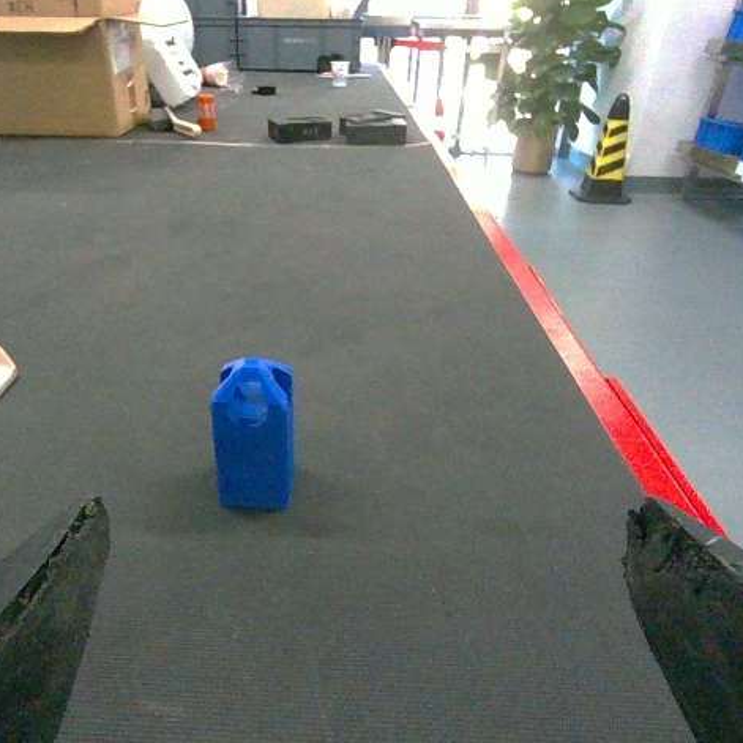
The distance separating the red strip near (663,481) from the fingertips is 40.8 centimeters.
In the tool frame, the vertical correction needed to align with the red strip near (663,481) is 20.8 centimeters down.
